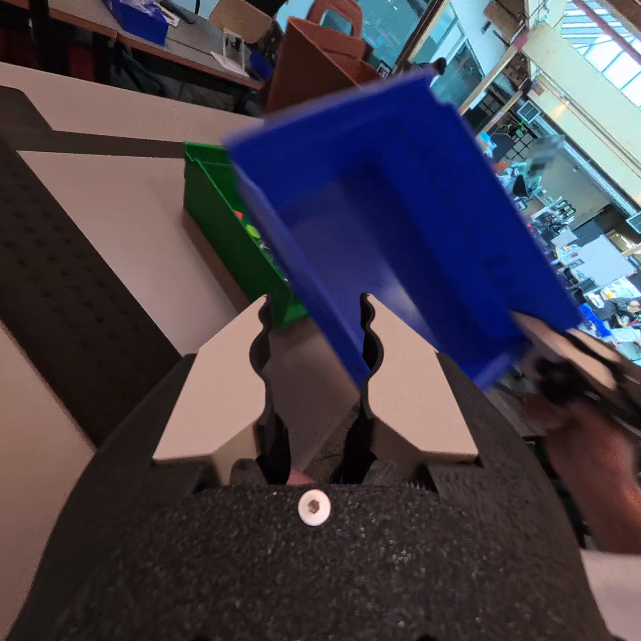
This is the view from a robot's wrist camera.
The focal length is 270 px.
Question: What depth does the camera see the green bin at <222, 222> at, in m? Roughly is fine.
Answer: around 0.39 meters

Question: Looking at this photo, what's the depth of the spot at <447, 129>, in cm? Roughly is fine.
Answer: around 27 centimeters

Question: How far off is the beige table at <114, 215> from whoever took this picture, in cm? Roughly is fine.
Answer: around 38 centimeters

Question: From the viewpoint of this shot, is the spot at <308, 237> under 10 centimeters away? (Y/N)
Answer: N

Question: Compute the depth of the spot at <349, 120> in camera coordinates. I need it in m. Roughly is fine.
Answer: around 0.24 meters

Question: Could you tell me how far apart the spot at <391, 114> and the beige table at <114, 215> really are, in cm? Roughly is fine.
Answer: around 38 centimeters

